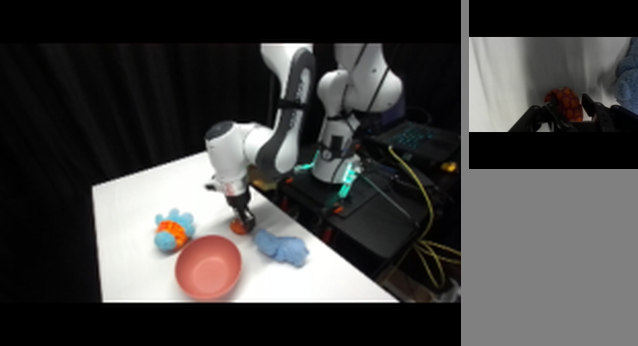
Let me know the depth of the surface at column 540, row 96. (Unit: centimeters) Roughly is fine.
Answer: 18
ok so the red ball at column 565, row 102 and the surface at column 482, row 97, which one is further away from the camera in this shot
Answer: surface at column 482, row 97
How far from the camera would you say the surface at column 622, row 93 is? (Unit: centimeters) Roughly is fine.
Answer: 13
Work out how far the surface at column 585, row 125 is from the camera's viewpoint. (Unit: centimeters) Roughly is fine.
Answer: 8
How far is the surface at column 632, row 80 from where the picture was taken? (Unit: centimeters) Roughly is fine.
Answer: 13
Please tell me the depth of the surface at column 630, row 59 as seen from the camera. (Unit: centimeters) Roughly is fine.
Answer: 15
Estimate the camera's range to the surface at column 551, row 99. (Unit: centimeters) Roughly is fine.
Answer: 13
